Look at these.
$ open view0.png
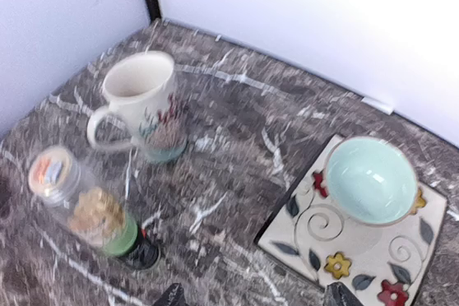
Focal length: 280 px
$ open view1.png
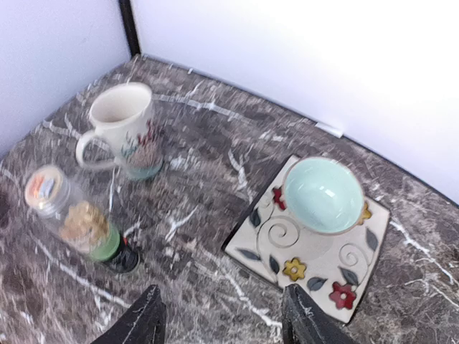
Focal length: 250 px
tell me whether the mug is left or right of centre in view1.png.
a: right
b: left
b

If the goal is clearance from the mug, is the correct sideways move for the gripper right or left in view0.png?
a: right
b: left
a

